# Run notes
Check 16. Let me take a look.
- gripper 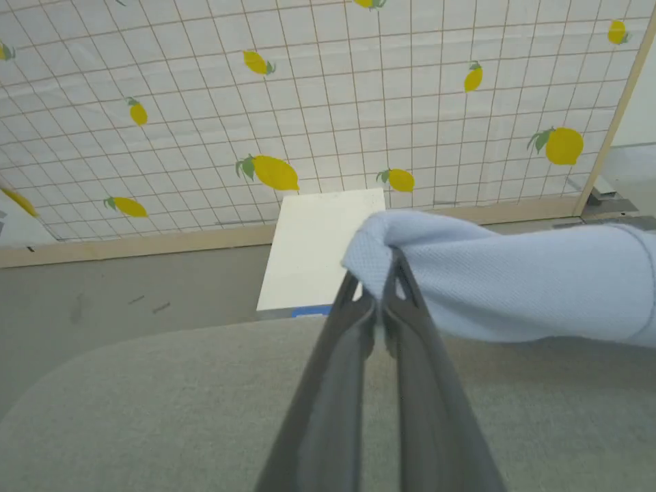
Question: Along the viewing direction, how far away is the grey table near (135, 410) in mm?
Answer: 243 millimeters

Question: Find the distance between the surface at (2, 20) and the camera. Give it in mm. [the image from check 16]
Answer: 511 millimeters

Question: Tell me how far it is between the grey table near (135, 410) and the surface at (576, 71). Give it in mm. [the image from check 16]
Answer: 755 millimeters

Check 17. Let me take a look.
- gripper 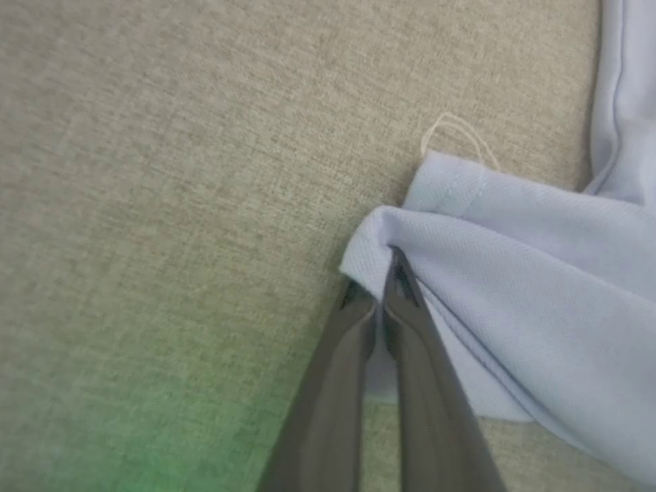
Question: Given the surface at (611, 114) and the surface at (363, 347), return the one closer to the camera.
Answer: the surface at (363, 347)

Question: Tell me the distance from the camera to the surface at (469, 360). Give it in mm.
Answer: 100 millimeters

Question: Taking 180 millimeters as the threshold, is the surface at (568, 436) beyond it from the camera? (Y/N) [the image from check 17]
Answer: N

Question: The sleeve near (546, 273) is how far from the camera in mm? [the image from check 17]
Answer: 102 millimeters

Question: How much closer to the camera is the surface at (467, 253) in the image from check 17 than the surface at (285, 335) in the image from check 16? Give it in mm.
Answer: 170 millimeters

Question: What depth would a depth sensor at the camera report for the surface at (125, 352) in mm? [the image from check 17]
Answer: 84 millimeters

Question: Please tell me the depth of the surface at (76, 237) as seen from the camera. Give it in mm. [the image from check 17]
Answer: 84 millimeters

